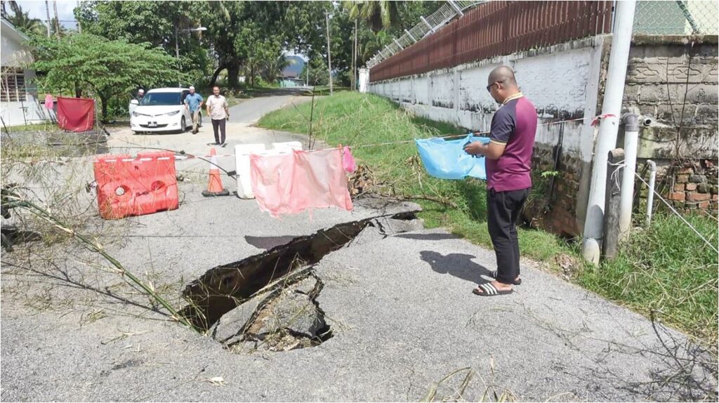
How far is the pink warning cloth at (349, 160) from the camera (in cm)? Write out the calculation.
Edge pixels: (345, 146), (352, 173)
True size ≈ 32.3 cm
Size in the image = √((352 - 345)² + (173 - 146)²) = 28 px
Focal length ≈ 510 px
Depth = focal length × true size / size in the image = 510 × 32.3 / 28 = 588.3 cm
